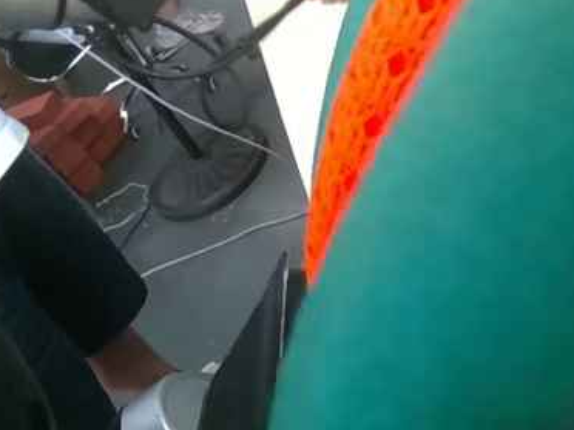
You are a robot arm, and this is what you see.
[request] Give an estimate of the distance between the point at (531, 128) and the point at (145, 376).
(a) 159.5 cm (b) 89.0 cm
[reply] b
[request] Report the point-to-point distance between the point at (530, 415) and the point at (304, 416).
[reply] 2.0 cm
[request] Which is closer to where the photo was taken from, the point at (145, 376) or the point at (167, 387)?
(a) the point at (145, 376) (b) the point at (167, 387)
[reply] b
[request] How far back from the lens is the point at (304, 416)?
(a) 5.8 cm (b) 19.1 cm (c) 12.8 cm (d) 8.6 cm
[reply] a
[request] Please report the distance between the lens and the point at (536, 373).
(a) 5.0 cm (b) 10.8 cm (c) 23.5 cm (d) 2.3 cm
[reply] a
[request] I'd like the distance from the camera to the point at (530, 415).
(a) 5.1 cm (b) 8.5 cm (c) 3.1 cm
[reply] a
